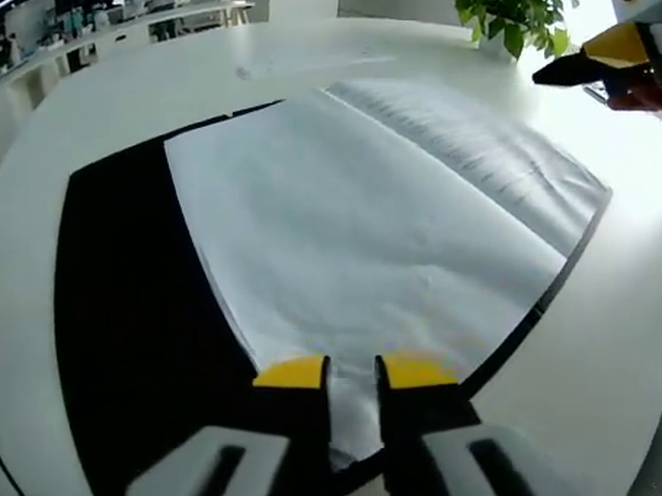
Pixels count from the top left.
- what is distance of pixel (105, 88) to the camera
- 15.5in
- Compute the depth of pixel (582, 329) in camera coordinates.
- 5.3in
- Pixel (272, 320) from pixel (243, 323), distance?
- 0.6in
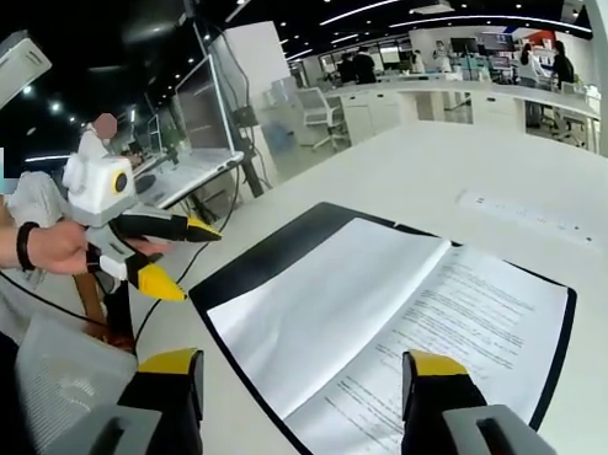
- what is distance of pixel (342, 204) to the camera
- 19.8in
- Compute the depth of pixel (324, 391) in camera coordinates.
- 7.9in
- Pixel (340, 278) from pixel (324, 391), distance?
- 6.2in
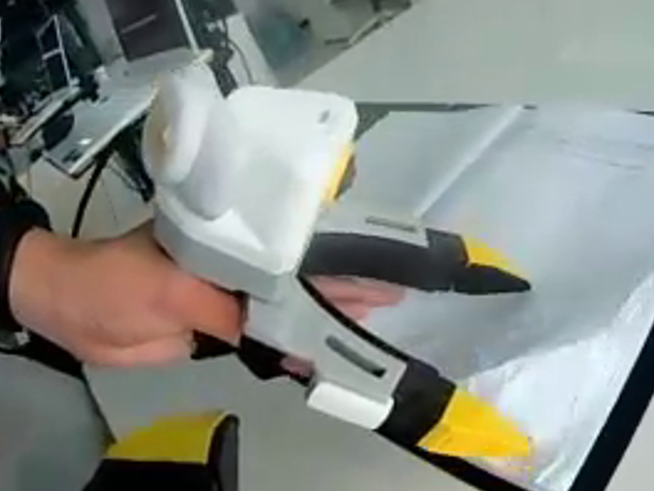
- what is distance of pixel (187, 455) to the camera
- 3.4in
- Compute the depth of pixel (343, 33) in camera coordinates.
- 140.1in
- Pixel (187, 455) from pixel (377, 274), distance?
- 7.4in
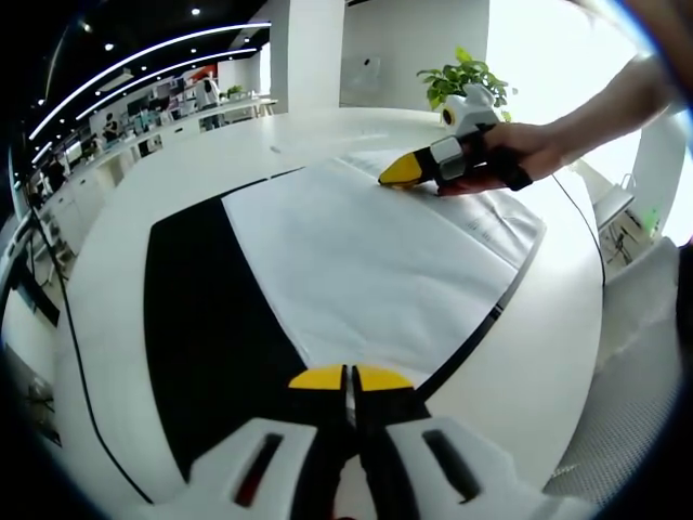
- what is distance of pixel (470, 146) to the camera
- 8.0in
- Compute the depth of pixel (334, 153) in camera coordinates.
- 15.1in
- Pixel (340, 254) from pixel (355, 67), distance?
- 140.7in
